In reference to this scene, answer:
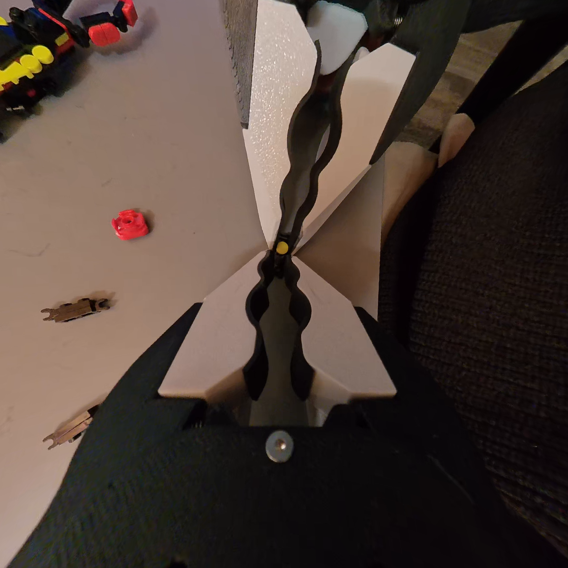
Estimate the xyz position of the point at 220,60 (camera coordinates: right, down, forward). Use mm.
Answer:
(-44, -156, 167)

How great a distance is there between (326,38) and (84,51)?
0.153m

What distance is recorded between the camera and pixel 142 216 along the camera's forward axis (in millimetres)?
135

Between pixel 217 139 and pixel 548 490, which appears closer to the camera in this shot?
pixel 548 490

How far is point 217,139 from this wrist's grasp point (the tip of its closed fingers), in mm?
92

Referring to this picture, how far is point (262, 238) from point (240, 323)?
0.261ft

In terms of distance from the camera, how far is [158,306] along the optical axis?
13.4cm

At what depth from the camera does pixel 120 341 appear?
127mm

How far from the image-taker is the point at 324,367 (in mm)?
71

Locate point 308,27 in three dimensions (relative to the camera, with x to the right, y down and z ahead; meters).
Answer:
(0.010, -0.108, 0.100)

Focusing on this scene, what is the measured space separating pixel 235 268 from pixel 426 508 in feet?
0.420

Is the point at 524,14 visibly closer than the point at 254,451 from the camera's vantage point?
No

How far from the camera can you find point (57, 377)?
11.9 centimetres

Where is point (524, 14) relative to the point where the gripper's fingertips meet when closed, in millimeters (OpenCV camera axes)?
(180, -188, 26)

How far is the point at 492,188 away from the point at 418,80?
0.089m

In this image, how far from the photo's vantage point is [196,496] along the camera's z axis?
0.043 meters

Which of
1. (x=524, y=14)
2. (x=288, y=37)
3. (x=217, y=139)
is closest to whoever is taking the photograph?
(x=288, y=37)

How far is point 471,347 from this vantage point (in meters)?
0.124

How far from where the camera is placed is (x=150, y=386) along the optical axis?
0.216 ft

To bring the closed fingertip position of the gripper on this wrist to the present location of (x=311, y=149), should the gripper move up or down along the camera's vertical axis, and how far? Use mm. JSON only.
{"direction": "up", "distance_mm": 82}

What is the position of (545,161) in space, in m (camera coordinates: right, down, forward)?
(0.151, -0.071, 0.138)

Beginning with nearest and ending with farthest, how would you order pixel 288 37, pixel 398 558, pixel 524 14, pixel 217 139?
pixel 398 558 < pixel 288 37 < pixel 217 139 < pixel 524 14

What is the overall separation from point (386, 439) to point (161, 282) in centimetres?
13.0

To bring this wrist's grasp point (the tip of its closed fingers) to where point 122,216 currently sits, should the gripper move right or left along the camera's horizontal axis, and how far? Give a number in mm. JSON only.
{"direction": "left", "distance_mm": 91}

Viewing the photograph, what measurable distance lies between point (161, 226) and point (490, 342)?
0.619 ft

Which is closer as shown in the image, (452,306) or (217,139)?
(452,306)

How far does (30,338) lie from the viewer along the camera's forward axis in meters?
0.119
